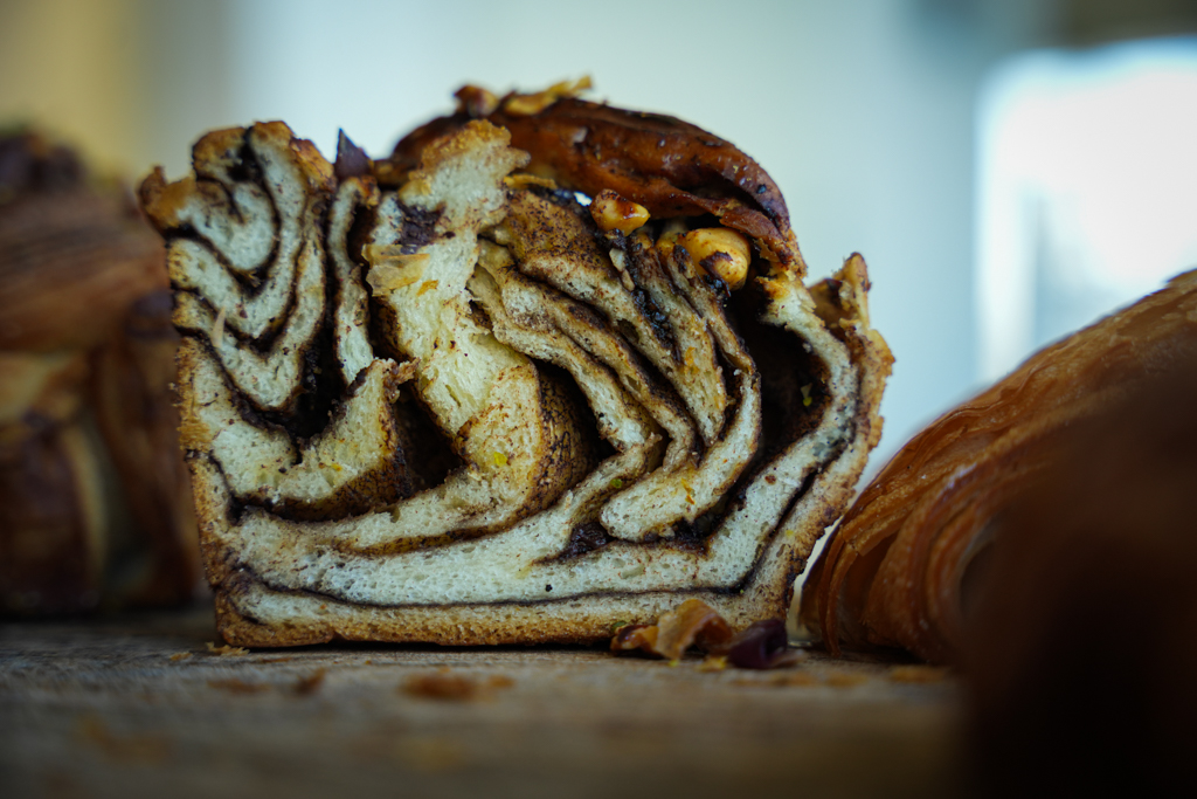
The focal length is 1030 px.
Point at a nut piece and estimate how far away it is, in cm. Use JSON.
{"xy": [544, 97], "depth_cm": 17.0}
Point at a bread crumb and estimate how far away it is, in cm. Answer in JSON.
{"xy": [454, 687], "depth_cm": 11.4}
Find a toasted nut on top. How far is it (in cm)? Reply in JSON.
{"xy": [719, 253], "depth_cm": 14.9}
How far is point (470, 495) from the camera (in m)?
0.151
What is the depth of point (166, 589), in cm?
22.9
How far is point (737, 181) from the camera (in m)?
0.154
